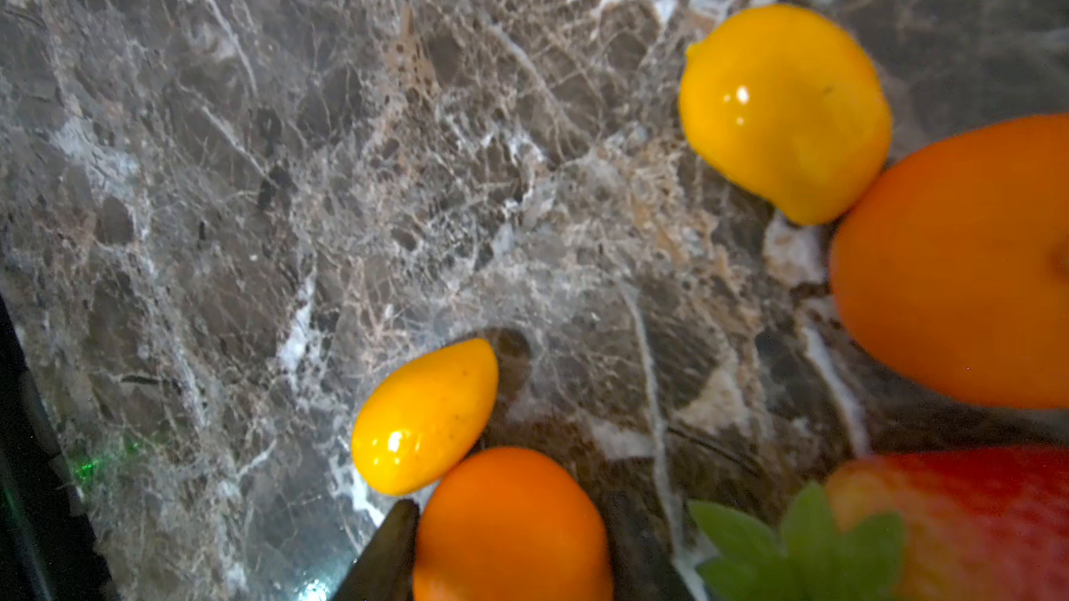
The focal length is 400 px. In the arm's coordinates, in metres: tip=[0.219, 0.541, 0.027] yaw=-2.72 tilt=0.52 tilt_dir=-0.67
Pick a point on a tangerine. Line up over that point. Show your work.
Tangerine: pixel (510, 560)
Where the gripper would land: (507, 517)
Gap right in the image ≈ 0.007 m
Gap up in the image ≈ 0.005 m (as if seen from straight overhead; perspective puts the point's pixel below the landing spot)
Image right, in the arm's axes = (cos(yaw), sin(yaw)) = (cos(-2.72), sin(-2.72)) = (-0.912, -0.409)
Image up, in the arm's axes = (-sin(yaw), cos(yaw)) = (0.409, -0.912)
Move = gap right × image right + gap up × image up = 0.007 × (-0.912, -0.409) + 0.005 × (0.409, -0.912) = (-0.004, -0.007) m
Goal = tip + move = (0.219, 0.541) + (-0.004, -0.007) = (0.215, 0.534) m
Distance to move = √((-0.004)² + (-0.007)²) = 0.008 m
Lined up before the move (within 0.02 m)? 0.008 < 0.02, so yes
